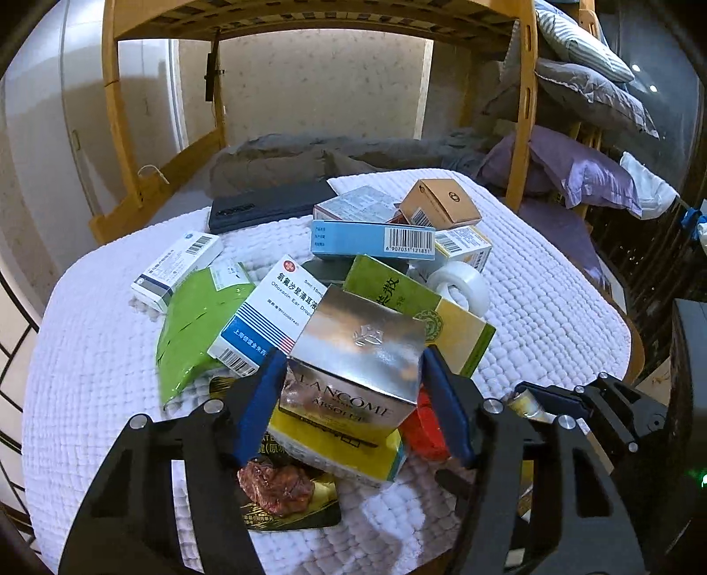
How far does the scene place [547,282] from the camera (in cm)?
25.0

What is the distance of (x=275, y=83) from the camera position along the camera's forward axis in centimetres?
172.3

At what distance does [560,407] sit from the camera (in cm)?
12.1

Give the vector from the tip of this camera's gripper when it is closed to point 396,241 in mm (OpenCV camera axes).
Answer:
(28, -64, 33)

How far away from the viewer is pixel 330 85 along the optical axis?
1.789 m

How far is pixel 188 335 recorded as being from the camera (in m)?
0.147

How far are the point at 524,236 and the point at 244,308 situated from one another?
0.354 metres

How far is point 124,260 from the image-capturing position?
0.246m

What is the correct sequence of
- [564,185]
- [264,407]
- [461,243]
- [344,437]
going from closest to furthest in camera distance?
[264,407], [344,437], [461,243], [564,185]

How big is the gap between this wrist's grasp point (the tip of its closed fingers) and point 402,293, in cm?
4.8

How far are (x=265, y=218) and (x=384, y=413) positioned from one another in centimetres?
25.5

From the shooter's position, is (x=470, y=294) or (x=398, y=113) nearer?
(x=470, y=294)

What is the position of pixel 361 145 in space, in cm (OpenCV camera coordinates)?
(6.8, -92.7, 158.6)

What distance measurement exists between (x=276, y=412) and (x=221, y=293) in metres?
0.086

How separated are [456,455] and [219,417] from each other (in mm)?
72

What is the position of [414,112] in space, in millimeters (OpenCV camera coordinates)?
(559, -1551, 1980)

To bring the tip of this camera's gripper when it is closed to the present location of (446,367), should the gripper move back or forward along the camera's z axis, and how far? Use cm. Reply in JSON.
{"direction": "back", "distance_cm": 3.3}

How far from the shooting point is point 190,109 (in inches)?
67.13

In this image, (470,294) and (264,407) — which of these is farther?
(470,294)

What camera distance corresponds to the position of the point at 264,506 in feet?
0.343

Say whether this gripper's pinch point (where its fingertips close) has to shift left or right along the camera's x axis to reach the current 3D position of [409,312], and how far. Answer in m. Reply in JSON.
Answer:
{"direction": "right", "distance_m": 0.033}

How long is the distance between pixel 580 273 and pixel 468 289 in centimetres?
24.4

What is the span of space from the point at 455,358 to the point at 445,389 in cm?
7.4

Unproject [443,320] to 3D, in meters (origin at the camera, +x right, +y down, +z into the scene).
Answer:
(0.054, 0.018, 0.152)

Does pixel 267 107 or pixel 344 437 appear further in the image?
pixel 267 107

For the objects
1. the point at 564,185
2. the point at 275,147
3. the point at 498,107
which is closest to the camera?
the point at 564,185

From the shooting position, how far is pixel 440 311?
0.151 metres
